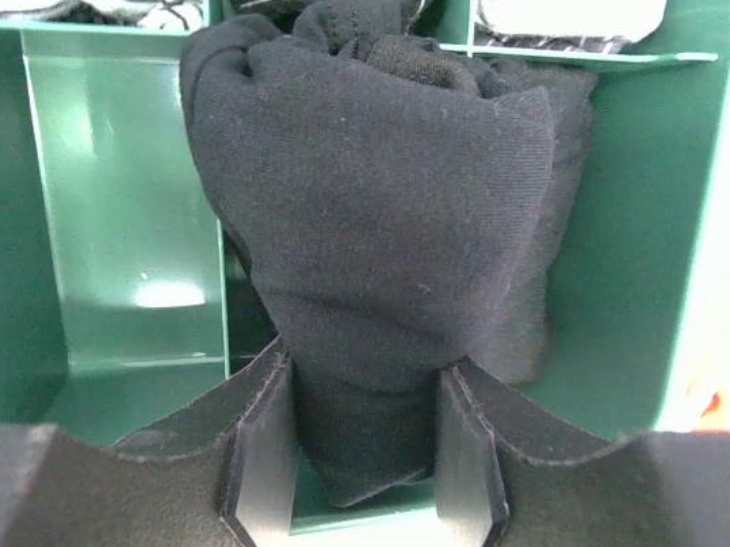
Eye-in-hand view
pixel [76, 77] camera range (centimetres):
16.4
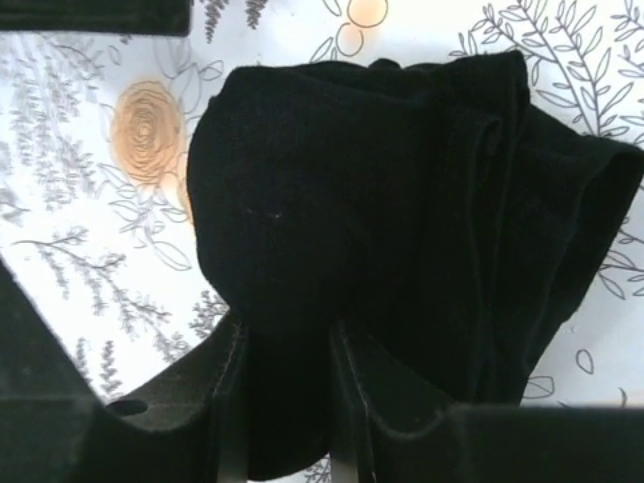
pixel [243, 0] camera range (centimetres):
17.2
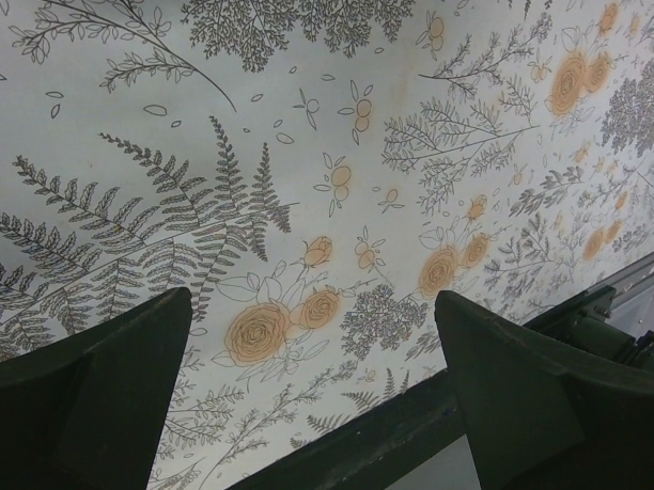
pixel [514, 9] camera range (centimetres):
25.5
